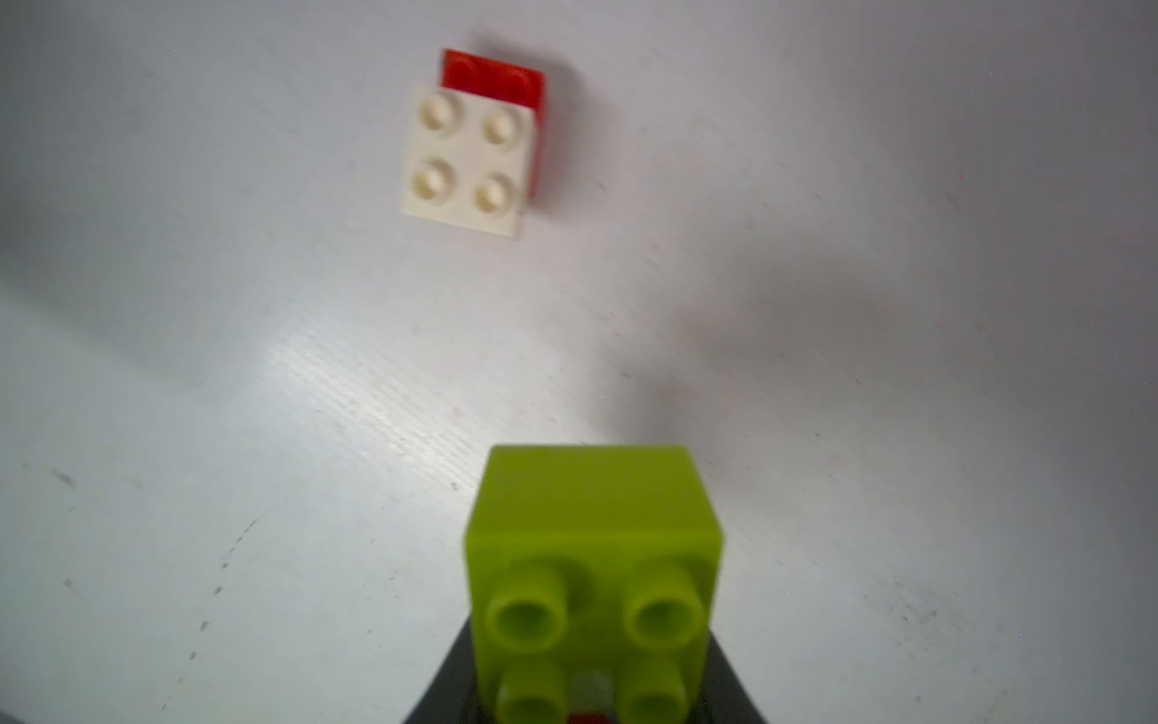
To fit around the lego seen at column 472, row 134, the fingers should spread 3.2 centimetres.
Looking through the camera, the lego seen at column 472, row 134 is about 10.7 centimetres away.
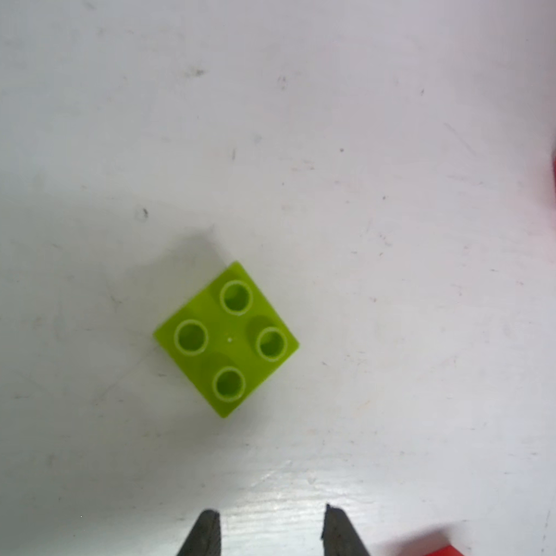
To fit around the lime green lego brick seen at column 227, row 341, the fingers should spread 3.1 centimetres.
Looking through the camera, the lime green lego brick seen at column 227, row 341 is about 10.6 centimetres away.
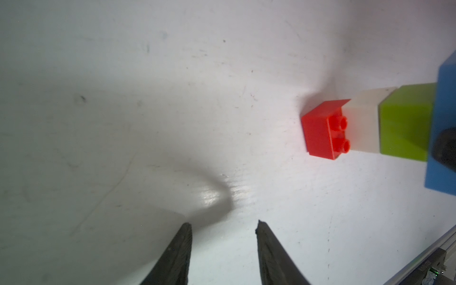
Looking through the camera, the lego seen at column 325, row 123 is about 10.3 centimetres away.
